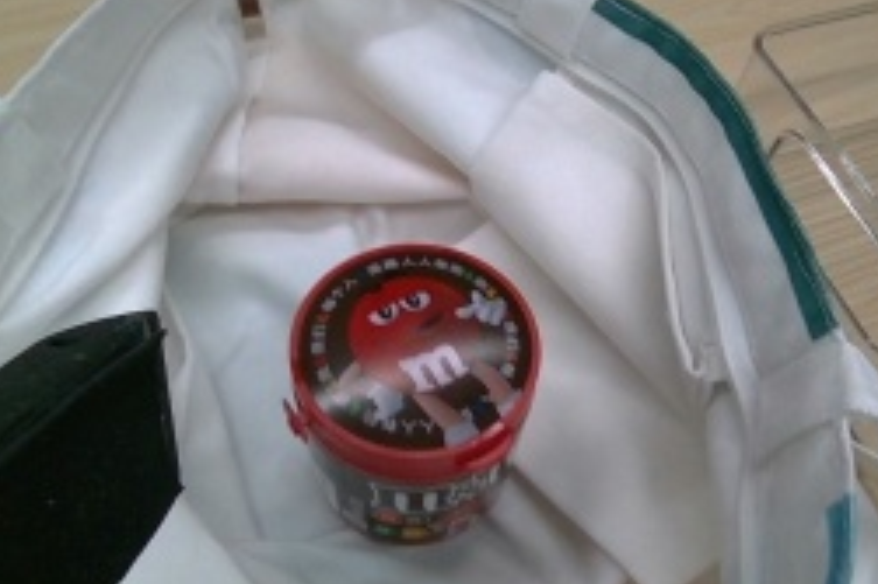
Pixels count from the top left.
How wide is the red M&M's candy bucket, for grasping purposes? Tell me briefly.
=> That'd be about 2.3 inches.
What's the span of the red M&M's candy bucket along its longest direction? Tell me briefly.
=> 3.4 inches or so.
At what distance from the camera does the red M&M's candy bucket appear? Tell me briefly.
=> 7.4 inches from the camera.
